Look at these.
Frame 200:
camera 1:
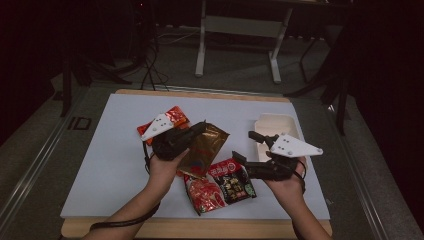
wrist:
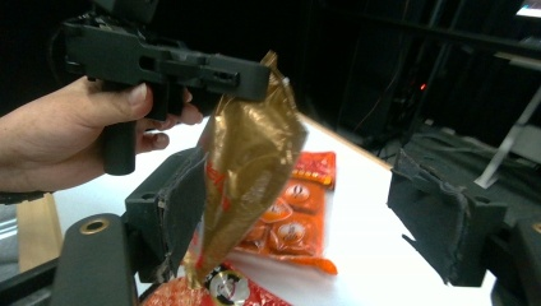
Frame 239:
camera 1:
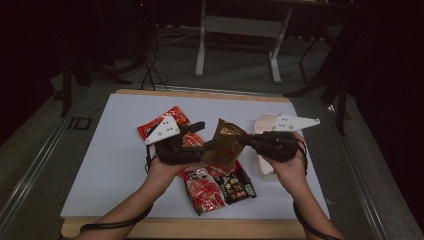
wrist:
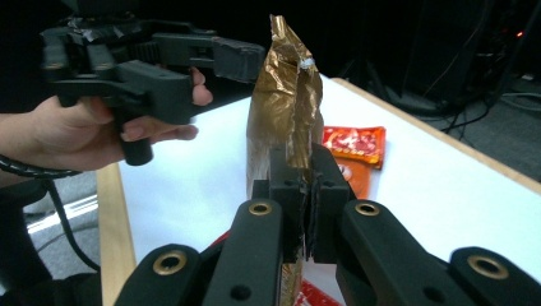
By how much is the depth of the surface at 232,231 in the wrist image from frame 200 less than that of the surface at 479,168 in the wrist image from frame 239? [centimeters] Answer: 22.8 centimetres.
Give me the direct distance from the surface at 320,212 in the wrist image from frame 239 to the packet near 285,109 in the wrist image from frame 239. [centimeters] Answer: Roughly 4.4 centimetres.
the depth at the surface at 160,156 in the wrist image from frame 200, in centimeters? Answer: Roughly 50.4 centimetres.
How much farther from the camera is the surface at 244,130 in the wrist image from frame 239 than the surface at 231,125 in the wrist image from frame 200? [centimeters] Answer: 35.6 centimetres.
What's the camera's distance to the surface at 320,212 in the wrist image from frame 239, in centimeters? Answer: Roughly 7.9 centimetres.
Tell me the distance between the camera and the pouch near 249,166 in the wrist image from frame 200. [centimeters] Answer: Roughly 16.9 centimetres.
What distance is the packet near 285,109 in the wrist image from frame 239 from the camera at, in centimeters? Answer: Roughly 10.6 centimetres.
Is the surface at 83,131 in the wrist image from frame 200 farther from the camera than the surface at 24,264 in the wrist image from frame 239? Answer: No.
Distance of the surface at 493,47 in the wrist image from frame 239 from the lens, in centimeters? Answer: Roughly 145.8 centimetres.
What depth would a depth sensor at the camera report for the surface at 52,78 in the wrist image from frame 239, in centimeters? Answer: Roughly 13.5 centimetres.
